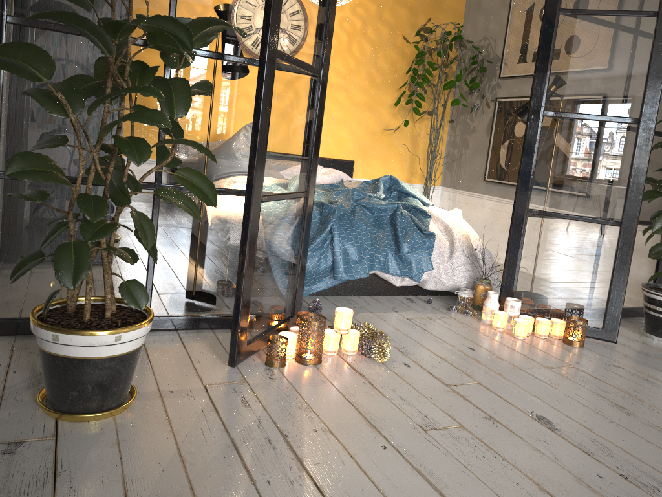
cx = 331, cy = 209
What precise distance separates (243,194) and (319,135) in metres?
0.45

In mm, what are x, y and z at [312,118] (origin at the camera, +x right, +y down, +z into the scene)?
(-83, -412, 2585)

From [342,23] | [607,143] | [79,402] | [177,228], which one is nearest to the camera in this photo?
[79,402]

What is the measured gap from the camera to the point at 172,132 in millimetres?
1873

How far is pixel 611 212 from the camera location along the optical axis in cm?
310

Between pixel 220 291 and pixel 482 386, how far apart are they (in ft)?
3.96

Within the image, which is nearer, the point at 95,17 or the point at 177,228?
the point at 95,17

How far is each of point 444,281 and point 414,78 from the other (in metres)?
2.75

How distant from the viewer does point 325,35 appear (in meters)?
2.57

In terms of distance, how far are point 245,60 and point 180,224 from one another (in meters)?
0.77

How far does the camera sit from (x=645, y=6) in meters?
2.98

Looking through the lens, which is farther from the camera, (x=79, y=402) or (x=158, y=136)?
(x=158, y=136)

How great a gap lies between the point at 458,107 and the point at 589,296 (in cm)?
330

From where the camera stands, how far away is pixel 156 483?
57.1 inches

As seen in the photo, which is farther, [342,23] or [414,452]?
[342,23]

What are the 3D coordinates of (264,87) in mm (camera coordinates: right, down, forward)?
(-243, -442, 2079)

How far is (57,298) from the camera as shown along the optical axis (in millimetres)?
2331

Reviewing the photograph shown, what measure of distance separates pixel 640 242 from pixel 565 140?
1.12 metres

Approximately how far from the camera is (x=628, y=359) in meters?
2.91

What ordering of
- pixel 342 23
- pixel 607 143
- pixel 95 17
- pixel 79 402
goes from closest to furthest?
pixel 79 402, pixel 95 17, pixel 607 143, pixel 342 23

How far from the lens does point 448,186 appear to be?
6.14 meters

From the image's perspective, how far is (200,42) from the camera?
2.02 metres

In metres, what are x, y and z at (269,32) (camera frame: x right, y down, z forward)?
(-0.22, -0.64, 2.06)
